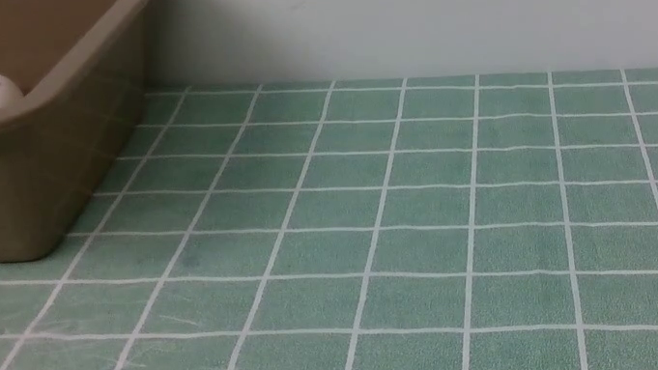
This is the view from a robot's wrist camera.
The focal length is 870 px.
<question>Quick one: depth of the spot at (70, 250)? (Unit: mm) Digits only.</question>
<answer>458</answer>
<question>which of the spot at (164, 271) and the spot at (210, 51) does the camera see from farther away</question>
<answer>spot at (210, 51)</answer>
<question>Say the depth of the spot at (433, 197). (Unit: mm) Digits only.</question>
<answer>458</answer>
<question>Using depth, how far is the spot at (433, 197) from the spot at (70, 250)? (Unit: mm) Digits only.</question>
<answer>183</answer>
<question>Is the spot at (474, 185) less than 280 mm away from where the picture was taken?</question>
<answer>No</answer>
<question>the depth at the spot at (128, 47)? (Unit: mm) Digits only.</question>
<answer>523</answer>
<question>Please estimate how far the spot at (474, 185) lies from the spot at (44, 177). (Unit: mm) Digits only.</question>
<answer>210</answer>
